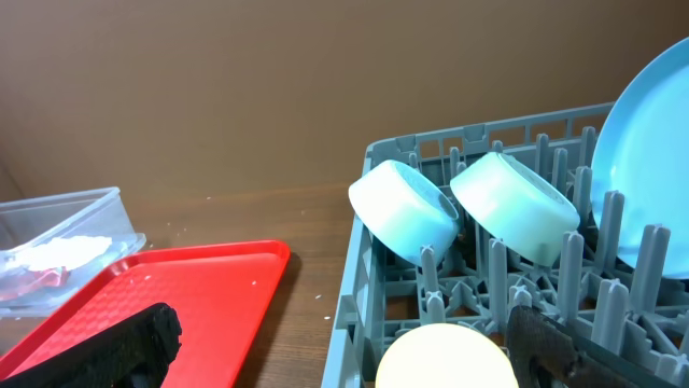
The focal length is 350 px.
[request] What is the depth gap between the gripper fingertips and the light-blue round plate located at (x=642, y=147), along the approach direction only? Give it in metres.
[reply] Roughly 0.243 metres
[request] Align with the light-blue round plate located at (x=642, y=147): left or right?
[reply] Right
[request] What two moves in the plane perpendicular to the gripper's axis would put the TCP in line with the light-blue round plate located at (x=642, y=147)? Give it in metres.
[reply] 0.280 metres right / 0.024 metres down
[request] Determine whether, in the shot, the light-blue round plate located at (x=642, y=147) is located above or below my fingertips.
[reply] Above
